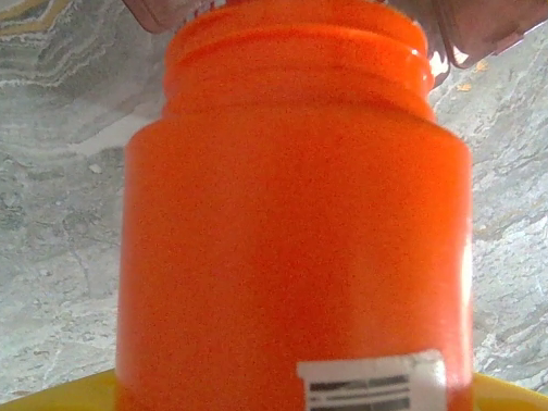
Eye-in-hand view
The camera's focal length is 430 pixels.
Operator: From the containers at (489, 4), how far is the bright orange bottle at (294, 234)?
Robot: 7.5 cm.
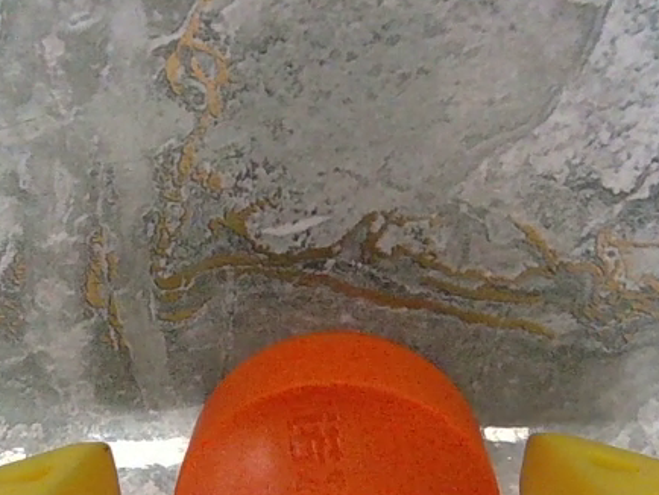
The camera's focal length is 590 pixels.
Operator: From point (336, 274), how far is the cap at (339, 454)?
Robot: 2.9 cm.
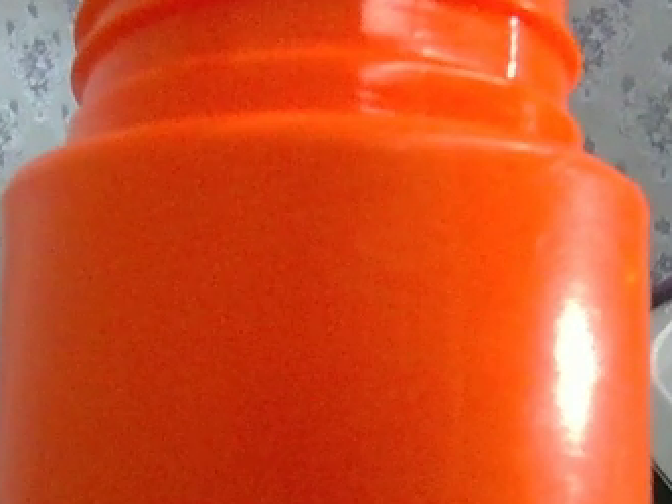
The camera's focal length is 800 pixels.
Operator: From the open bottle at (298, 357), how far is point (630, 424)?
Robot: 2.6 cm.
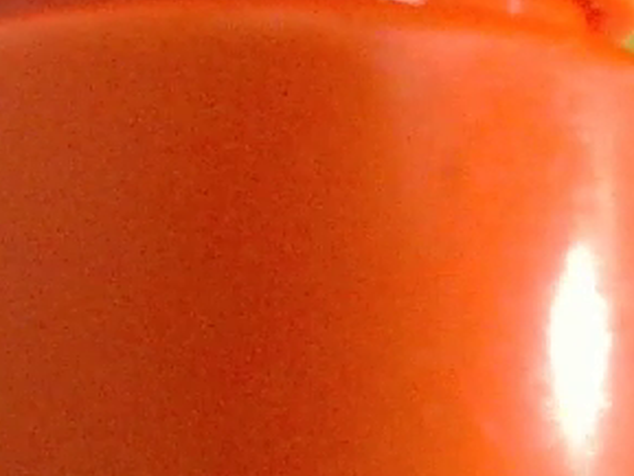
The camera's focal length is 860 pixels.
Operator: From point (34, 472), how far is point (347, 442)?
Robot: 1.7 cm.
